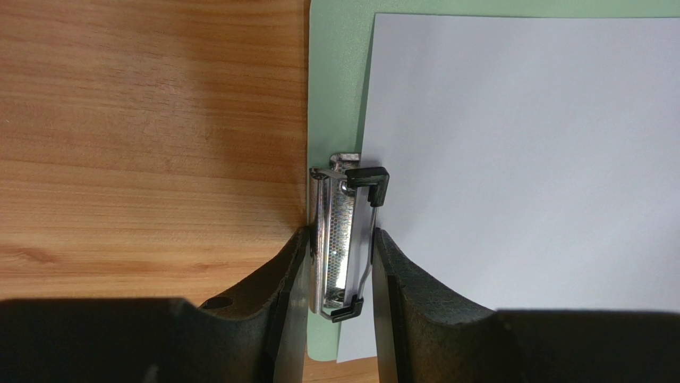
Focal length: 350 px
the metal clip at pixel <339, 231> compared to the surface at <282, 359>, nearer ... surface at <282, 359>
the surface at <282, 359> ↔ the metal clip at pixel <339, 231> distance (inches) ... 3.0
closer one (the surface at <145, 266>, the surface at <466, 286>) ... surface at <145, 266>
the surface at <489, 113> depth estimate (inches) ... 5.3
